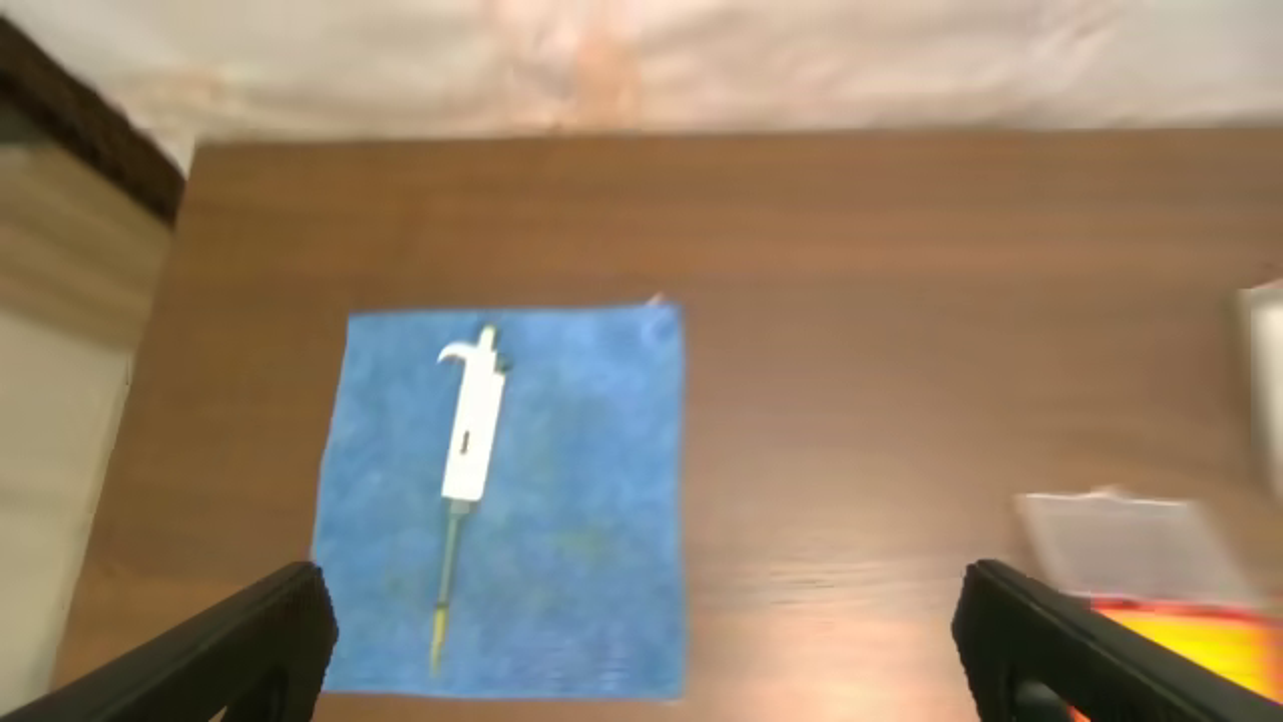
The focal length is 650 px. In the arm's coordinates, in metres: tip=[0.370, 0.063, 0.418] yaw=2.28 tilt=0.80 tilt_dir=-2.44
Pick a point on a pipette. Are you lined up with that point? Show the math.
Pipette: at (470, 432)
Where the gripper would land if lowered straight down: (651, 591)
Error right in the image ≈ -0.149 m
Error up in the image ≈ 0.116 m
Image right, in the arm's axes = (cos(yaw), sin(yaw)) = (cos(2.28), sin(2.28)) = (-0.651, 0.759)
Image up, in the arm's axes = (-sin(yaw), cos(yaw)) = (-0.759, -0.651)
Move = error right × image right + error up × image up = -0.149 × (-0.651, 0.759) + 0.116 × (-0.759, -0.651) = (0.009, -0.189) m
Goal = tip + move = (0.370, 0.063) + (0.009, -0.189) = (0.379, -0.126) m
Length of the move = √(0.009² + (-0.189)²) = 0.189 m
Lined up (within 0.02 m)? 0.189 ≥ 0.02, so no
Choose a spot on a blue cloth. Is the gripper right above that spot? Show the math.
Blue cloth: at (584, 520)
Where the gripper would land if lowered straight down: (651, 591)
Error right in the image ≈ -0.054 m
Error up in the image ≈ 0.052 m
Image right, in the arm's axes = (cos(yaw), sin(yaw)) = (cos(2.28), sin(2.28)) = (-0.651, 0.759)
Image up, in the arm's axes = (-sin(yaw), cos(yaw)) = (-0.759, -0.651)
Move = error right × image right + error up × image up = -0.054 × (-0.651, 0.759) + 0.052 × (-0.759, -0.651) = (-0.004, -0.075) m
Goal = tip + move = (0.370, 0.063) + (-0.004, -0.075) = (0.366, -0.012) m
Length of the move = √((-0.004)² + (-0.075)²) = 0.075 m
Lined up (within 0.02 m)? 0.075 ≥ 0.02, so no
